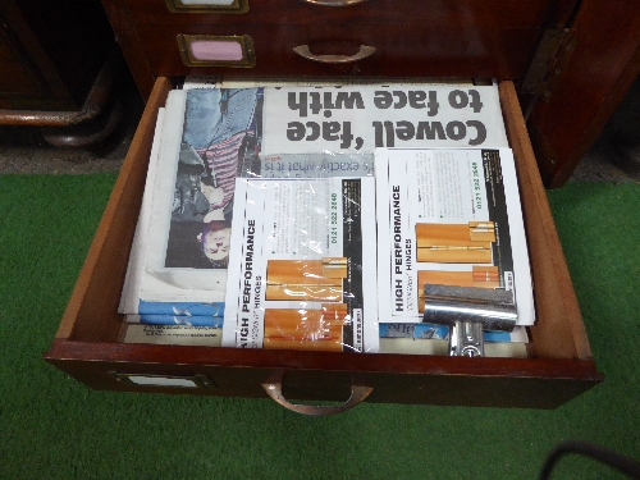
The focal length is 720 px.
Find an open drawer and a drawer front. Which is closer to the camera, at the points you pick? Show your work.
Open drawer: pixel (325, 369), depth ≈ 58.1 cm
Drawer front: pixel (346, 44), depth ≈ 72.9 cm
Compare the depths: 58.1 < 72.9
Closer: open drawer
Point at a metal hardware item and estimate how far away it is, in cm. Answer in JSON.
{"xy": [316, 408], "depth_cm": 63.1}
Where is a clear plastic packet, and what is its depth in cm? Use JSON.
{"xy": [302, 265], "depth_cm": 67.8}
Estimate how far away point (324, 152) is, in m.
0.75
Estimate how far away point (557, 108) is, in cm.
74.6
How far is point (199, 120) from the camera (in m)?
0.76
